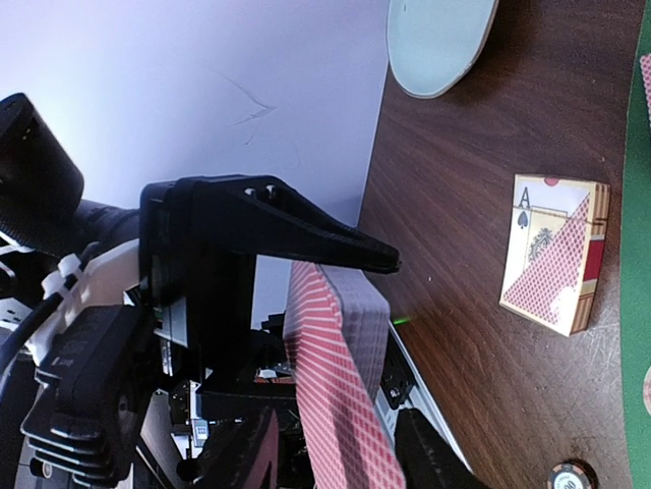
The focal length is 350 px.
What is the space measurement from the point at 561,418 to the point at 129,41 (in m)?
0.607

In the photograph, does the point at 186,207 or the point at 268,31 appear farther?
the point at 268,31

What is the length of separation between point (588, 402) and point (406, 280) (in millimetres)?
255

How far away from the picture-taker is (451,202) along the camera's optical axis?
31.1 centimetres

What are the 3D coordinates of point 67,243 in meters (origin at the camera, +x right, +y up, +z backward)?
(-0.136, -0.001, -0.143)

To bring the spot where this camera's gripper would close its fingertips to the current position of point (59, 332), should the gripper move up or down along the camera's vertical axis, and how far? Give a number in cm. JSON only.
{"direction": "up", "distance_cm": 3.0}

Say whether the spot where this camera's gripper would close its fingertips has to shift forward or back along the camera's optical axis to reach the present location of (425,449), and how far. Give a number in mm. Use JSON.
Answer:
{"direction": "back", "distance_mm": 26}

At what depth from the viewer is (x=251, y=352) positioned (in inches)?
6.17

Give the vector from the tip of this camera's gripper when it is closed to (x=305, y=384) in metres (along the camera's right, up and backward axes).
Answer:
(-0.012, -0.002, -0.038)

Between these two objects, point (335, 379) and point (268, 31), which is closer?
point (335, 379)

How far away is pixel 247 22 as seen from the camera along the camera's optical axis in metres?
0.389

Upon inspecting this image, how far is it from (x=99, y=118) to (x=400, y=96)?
423 millimetres

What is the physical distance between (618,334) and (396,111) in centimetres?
34.7

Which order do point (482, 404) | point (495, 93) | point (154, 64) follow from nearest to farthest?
point (495, 93) < point (482, 404) < point (154, 64)

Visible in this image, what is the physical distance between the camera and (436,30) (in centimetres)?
29.0

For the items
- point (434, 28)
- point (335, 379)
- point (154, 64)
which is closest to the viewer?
point (335, 379)

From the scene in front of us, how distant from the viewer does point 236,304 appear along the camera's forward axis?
0.162m

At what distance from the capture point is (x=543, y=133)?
0.199 meters

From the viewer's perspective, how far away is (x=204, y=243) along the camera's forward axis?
0.429 feet

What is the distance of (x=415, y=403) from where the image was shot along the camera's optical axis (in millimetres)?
369

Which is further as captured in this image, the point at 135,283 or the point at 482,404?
the point at 482,404

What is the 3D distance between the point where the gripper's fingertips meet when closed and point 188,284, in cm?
7.6

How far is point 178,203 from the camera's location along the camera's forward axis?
0.399ft

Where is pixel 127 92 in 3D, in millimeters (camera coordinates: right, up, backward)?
(-286, 211, -396)

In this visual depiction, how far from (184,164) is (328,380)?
46.4 centimetres

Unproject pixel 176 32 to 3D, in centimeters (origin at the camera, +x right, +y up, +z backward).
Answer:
(-20.5, 28.0, -37.0)

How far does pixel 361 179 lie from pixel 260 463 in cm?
52.6
